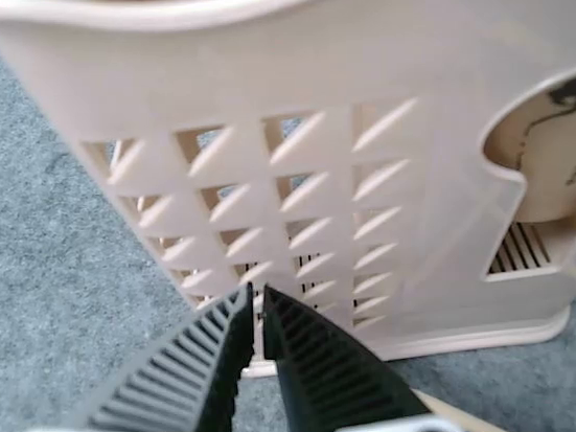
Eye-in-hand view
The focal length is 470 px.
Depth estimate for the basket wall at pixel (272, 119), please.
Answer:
3.6 inches
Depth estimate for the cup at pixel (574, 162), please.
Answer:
4.4 inches
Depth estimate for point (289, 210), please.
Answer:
4.4 inches
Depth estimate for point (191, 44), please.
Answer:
2.9 inches
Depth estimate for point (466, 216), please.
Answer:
4.7 inches
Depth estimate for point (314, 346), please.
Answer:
4.1 inches
